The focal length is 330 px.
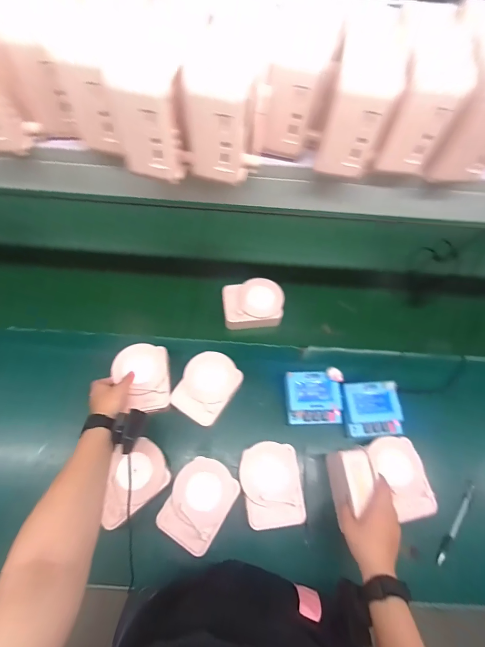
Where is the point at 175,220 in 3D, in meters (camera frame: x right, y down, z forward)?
(-0.186, -0.286, 0.905)

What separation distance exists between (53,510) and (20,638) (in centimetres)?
13.8

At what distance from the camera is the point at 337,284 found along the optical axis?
879 millimetres

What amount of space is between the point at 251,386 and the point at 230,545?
0.932 ft

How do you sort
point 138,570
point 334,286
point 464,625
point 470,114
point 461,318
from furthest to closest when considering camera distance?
1. point 464,625
2. point 334,286
3. point 461,318
4. point 138,570
5. point 470,114

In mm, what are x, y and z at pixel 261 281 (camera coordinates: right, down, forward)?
(44, -97, 752)

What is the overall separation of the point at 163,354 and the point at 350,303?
19.92 inches

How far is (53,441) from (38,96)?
2.355 ft

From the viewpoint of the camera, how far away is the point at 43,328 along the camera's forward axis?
0.757 meters

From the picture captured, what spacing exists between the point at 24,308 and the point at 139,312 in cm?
26.9

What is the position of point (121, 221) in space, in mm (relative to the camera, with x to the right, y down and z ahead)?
(-313, -265, 849)

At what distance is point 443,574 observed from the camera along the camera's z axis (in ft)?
1.820

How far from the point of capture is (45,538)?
0.360 meters

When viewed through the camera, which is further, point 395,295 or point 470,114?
point 395,295

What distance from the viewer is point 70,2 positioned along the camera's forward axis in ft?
0.894

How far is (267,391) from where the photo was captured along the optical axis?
27.30 inches

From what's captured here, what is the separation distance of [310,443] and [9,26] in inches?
27.22

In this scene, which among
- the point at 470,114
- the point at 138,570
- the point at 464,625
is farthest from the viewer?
the point at 464,625

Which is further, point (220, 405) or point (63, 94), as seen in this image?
point (220, 405)

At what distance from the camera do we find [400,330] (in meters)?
0.833

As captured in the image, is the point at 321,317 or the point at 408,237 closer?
the point at 408,237

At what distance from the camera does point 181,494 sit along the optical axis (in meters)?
0.551

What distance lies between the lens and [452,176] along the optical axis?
31.8cm
